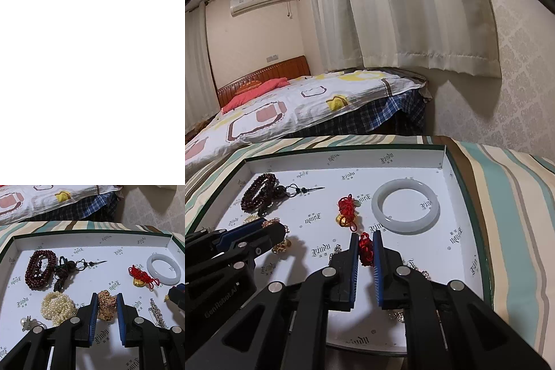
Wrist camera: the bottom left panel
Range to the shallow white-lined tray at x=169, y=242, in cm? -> 22.4
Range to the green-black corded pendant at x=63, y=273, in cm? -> 16.3
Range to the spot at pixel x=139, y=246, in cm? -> 22.8
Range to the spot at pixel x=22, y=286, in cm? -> 15.8
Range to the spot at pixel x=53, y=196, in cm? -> 48.3
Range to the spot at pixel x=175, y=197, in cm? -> 48.2
